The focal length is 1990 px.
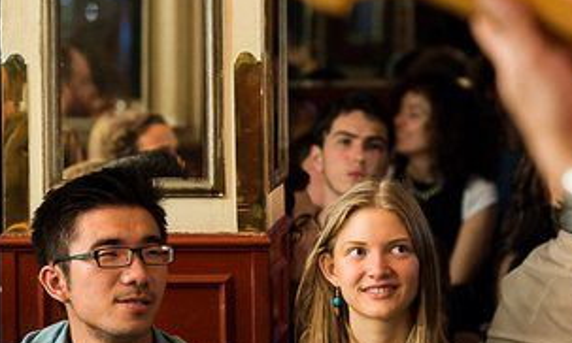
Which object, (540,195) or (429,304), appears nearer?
(429,304)

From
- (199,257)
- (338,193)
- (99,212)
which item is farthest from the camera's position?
(338,193)

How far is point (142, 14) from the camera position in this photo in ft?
27.2

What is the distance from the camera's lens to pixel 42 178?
15.5 feet

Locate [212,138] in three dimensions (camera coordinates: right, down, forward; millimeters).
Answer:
(-176, -79, 4757)

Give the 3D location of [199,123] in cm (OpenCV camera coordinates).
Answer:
(-22, -12, 506)

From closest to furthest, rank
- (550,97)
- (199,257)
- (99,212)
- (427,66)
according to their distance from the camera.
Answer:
(550,97)
(99,212)
(199,257)
(427,66)

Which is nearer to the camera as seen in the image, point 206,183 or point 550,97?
point 550,97

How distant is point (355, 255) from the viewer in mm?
3884

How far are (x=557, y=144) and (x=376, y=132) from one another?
176 inches

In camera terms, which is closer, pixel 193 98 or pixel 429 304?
pixel 429 304

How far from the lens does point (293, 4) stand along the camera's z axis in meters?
9.42

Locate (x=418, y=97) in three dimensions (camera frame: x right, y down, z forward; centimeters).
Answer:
(43, -25, 653)

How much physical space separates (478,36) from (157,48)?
693 centimetres

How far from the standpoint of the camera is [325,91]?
9.19m

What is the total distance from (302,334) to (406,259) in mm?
268

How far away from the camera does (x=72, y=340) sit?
3.80 meters

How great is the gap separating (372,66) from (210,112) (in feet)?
16.3

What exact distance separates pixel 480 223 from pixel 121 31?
98.7 inches

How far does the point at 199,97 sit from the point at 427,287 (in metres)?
1.34

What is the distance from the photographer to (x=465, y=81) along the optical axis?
693 cm

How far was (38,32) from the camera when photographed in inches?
185

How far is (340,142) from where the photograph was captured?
5902mm
